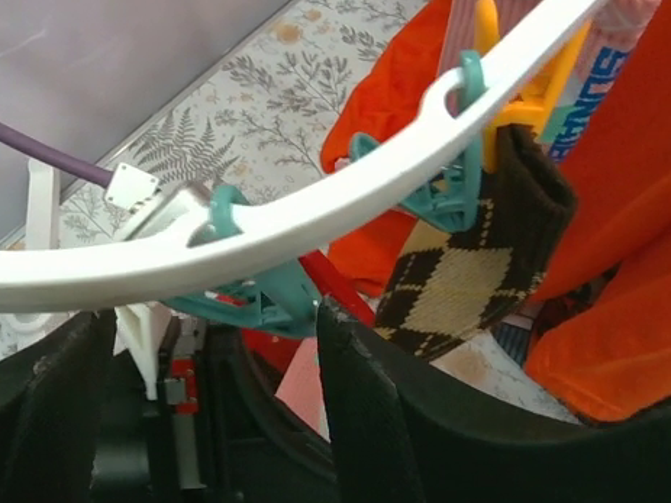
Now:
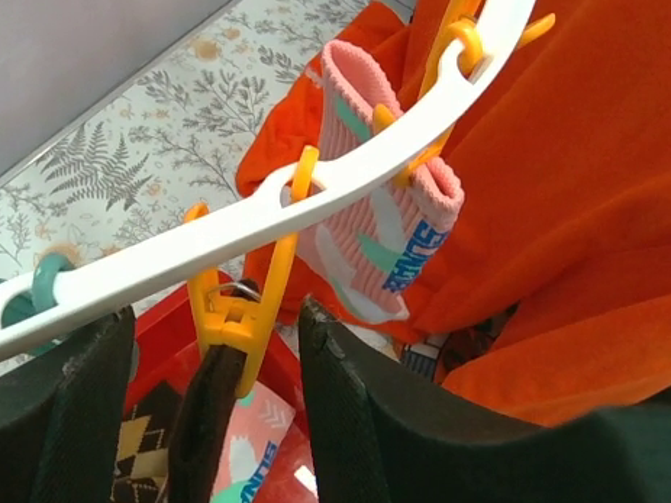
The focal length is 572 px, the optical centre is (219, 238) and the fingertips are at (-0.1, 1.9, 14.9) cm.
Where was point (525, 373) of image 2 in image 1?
[626, 325]
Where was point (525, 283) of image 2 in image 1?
[626, 242]
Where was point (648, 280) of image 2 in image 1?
out of view
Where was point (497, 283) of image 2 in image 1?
[594, 248]
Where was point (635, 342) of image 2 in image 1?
out of view
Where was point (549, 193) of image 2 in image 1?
[654, 148]
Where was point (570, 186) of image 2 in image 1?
out of view
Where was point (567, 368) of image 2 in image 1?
out of view
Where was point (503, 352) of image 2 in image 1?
[604, 307]
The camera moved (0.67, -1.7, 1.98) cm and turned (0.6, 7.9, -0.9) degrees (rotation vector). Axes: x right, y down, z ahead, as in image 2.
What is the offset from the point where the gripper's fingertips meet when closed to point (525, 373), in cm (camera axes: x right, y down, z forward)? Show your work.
Match in image 1: (626, 325)
Lens distortion: small
Corrected for the turn = (626, 325) rotated by (-0.6, -7.9, 0.9) degrees = (516, 329)
Shift in y = 329 − 373 = -44 px
Pixels from centre = 329 − 238 = 91 px
Depth = (focal length × move down − pixels from centre × move ahead) ÷ shift = (572 × (-1.7) − 91 × 1.98) ÷ (-44) = (-972.4 − 180.18) ÷ (-44) = -1152.58 ÷ (-44) = 26.2 cm
Right of the camera = (x − centre x) × depth ÷ focal length = (525 − 219) × 26.2 ÷ 572 = 14.0 cm
Down from the camera = (y − centre y) × depth ÷ focal length = (373 − 238) × 26.2 ÷ 572 = 6.2 cm
Offset = (right, down, depth) − fingertips = (14.0, 6.2, 26.2) − (-0.1, 1.9, 14.9) = (14.1, 4.3, 11.3) cm
Is that point where the fingertips would close? no
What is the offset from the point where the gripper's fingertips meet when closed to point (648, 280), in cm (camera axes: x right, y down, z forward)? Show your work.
Match in image 1: out of view, so can't triangulate
Depth ≈ 22.5 cm
Right of the camera ≈ 17.2 cm
Down from the camera ≈ 1.7 cm
Offset = (right, down, depth) − fingertips = (17.2, 1.7, 22.5) − (-0.1, 1.9, 14.9) = (17.3, -0.2, 7.6) cm
Is that point where the fingertips would close? no
